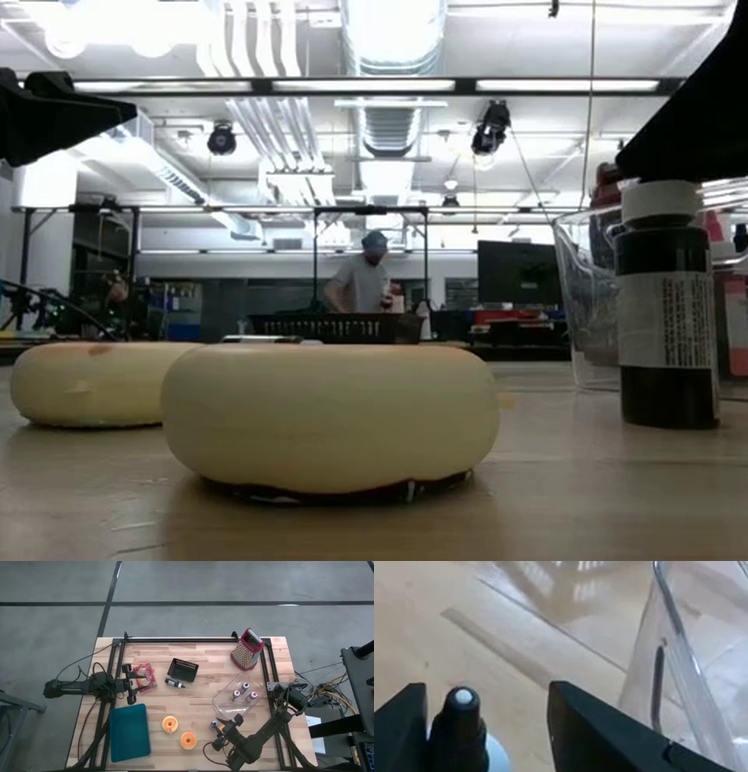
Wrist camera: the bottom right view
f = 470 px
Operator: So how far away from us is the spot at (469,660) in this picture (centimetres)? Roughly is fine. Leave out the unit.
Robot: 26
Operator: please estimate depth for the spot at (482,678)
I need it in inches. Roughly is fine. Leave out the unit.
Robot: 10
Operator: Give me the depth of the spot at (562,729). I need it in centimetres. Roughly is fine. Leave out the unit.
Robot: 10
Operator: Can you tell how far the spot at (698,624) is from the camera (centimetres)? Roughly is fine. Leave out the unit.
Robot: 33
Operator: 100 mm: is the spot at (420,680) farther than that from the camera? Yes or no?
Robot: Yes
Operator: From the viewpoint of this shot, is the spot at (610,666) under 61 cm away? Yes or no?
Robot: Yes
